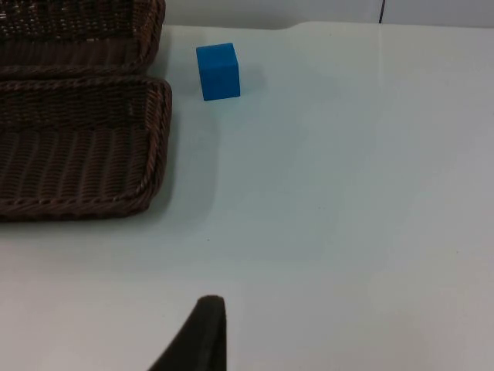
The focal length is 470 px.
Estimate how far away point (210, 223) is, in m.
0.486
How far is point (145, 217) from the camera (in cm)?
49.5
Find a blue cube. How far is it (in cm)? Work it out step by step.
Location: (218, 71)
Edges: (215, 45), (222, 98)
Size in the image = √((222 − 215)² + (98 − 45)²) = 53 px
Actual size ≈ 6.7 cm
Depth = focal length × actual size / size in the image = 470 × 6.7 / 53 = 59.4 cm
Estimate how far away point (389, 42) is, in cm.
68.7
